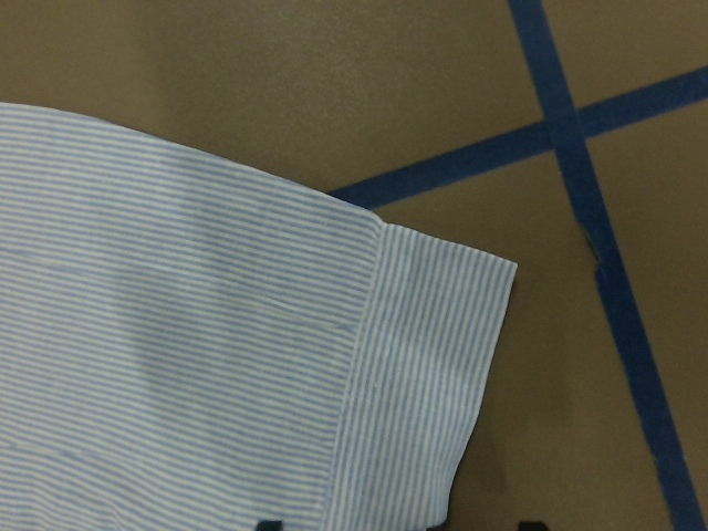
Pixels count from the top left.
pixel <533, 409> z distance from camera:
167 mm.
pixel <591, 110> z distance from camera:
164 mm.
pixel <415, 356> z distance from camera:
169 mm.
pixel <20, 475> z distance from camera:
179 mm.
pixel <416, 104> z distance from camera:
168 mm.
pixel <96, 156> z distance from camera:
176 mm.
